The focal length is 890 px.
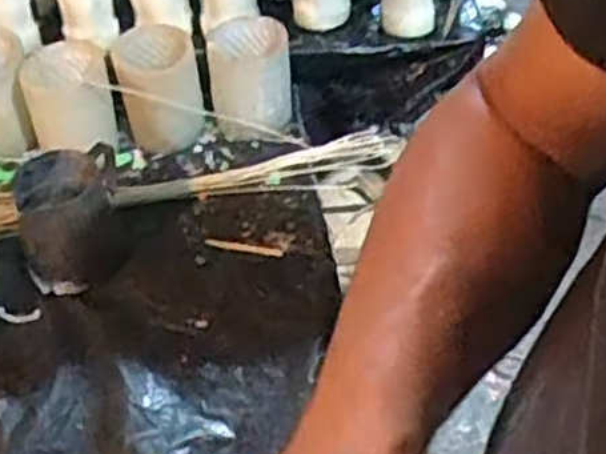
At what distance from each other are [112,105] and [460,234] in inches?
24.94

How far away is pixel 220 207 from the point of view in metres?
0.945

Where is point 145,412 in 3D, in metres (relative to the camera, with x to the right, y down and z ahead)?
(-0.139, 0.164, 0.788)

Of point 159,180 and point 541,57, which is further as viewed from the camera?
point 159,180

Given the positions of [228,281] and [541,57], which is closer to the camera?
[541,57]

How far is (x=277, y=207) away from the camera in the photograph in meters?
0.937

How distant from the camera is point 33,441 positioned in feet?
2.533

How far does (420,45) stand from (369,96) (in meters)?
0.100

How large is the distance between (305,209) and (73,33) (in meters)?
0.348

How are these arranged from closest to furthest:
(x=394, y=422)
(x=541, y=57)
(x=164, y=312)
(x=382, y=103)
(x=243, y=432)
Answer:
(x=394, y=422) < (x=541, y=57) < (x=243, y=432) < (x=164, y=312) < (x=382, y=103)

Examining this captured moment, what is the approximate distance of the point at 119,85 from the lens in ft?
3.012

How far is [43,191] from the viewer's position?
86.8 centimetres

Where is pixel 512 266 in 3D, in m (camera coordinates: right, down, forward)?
(0.094, 0.018, 0.404)

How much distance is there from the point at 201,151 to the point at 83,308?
9.22 inches

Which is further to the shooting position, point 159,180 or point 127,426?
point 159,180

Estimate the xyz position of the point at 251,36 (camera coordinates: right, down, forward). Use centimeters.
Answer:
(-5.6, -20.4, 94.5)

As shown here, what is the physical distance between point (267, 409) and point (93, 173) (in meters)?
0.298

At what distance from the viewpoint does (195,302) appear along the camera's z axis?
0.870m

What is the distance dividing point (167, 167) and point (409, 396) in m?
0.690

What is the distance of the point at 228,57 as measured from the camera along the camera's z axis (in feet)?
3.084

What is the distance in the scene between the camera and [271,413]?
30.87 inches

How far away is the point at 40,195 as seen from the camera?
868 mm

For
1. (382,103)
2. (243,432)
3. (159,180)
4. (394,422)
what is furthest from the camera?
(382,103)
